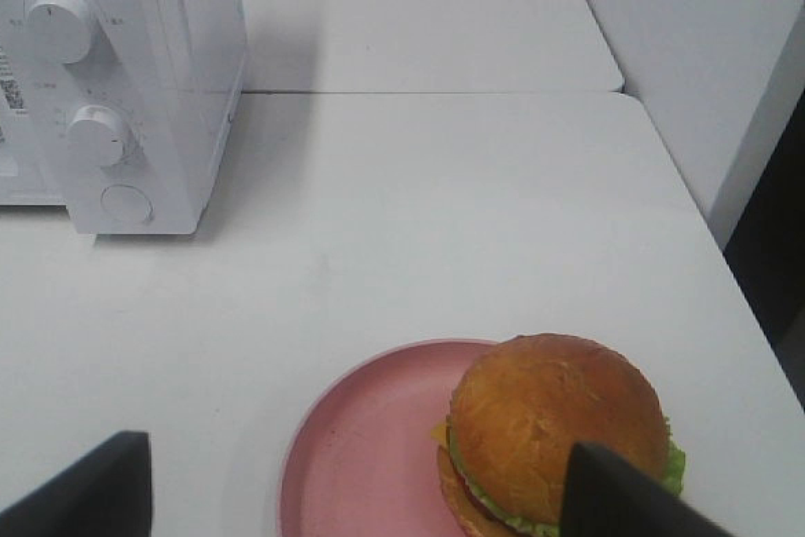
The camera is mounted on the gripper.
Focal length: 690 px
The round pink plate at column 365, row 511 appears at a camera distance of 37.3 cm.
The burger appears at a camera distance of 29.9 cm.
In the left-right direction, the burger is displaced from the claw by 8.4 cm to the right.
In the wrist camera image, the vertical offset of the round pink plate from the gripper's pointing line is 16.5 cm down.
